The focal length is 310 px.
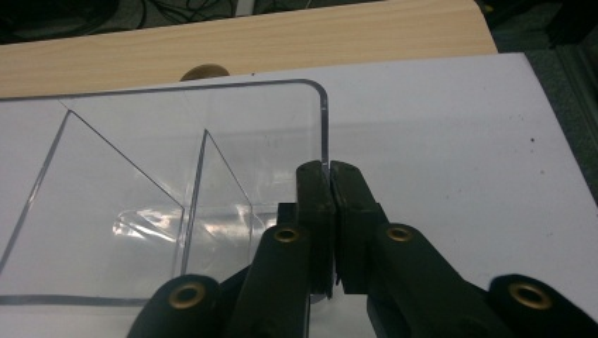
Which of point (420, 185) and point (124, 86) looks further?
point (124, 86)

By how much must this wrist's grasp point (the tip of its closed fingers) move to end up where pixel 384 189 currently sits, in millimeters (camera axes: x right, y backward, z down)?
(43, -73, 6)

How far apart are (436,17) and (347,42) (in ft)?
0.264

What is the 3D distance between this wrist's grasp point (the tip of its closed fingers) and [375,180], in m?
0.086

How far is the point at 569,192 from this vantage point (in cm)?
17.0

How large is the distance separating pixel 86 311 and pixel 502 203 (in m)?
0.248

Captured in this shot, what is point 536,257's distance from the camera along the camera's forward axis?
0.158 metres

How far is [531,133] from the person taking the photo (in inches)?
7.40

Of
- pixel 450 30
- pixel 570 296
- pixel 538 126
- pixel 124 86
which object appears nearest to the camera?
pixel 570 296

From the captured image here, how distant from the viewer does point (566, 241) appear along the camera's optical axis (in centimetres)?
16.0

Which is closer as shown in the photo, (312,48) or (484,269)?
(484,269)

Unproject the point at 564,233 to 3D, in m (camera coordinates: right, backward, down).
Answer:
(0.141, -0.161, 0.034)

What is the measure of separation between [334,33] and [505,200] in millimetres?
195

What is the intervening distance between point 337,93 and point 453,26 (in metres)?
0.131

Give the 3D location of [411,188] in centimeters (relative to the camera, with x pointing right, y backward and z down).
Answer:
(6.7, -18.4, 1.2)

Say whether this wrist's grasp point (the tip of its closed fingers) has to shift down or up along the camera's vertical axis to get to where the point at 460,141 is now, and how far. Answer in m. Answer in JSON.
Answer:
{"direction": "up", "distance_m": 0.024}

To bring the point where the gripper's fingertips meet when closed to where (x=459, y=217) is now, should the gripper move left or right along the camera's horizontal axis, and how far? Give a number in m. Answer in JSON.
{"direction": "right", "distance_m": 0.082}

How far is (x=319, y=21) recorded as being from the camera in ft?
0.944

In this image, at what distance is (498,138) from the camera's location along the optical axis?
189mm

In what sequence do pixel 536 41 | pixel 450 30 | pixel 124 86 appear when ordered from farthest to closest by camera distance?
1. pixel 536 41
2. pixel 124 86
3. pixel 450 30

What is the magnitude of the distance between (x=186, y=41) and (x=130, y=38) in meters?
0.069

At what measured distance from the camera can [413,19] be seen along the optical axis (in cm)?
27.1

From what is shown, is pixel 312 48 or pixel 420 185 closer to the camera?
pixel 420 185

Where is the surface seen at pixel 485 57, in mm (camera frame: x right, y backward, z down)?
(133, -216, -79)

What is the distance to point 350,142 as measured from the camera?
202 millimetres

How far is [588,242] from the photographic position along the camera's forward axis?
0.518ft

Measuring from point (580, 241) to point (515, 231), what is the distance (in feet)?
0.099
